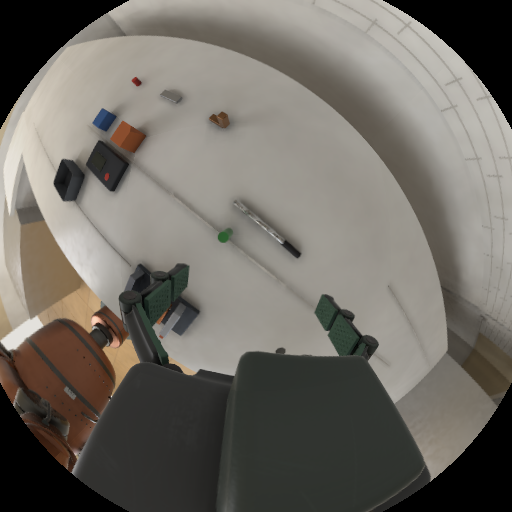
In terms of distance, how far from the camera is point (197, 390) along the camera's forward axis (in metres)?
0.03

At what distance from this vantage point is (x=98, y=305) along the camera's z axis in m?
1.33

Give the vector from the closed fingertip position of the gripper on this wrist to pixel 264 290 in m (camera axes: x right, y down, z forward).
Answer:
(0.017, 0.031, 0.158)

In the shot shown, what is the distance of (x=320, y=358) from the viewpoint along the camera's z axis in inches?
1.18

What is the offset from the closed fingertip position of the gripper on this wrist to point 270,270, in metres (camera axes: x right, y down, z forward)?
(0.027, -0.009, 0.148)

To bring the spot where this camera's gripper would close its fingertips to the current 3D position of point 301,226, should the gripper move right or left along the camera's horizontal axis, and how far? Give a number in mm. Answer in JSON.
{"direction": "right", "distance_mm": 82}

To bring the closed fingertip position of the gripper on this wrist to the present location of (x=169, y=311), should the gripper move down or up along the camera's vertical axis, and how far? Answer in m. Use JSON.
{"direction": "down", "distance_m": 0.082}

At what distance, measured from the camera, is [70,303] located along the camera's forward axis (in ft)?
4.37

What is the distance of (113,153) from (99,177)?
62 millimetres

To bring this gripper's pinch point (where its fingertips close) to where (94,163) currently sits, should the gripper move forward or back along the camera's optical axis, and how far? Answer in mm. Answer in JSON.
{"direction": "forward", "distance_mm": 54}

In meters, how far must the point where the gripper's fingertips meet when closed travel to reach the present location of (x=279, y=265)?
0.15

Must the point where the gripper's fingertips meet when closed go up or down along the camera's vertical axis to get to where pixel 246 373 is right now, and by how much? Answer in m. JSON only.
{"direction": "up", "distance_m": 0.016}

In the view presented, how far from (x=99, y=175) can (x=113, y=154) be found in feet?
0.19

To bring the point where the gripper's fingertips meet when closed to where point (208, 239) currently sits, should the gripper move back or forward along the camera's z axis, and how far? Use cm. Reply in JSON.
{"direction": "forward", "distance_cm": 13.0}

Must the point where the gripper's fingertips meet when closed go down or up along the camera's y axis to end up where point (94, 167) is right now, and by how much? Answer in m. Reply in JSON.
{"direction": "up", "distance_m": 0.236}

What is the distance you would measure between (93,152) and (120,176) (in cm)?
12.9

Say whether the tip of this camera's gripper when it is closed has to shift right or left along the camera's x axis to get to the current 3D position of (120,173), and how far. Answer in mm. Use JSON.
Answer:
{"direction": "left", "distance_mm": 274}

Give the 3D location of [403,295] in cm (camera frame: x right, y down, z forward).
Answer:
(41.7, 11.2, 35.1)

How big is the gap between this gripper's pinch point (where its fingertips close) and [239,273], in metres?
0.15

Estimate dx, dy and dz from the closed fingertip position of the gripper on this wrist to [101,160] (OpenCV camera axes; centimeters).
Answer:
(-33.6, -24.4, 5.5)
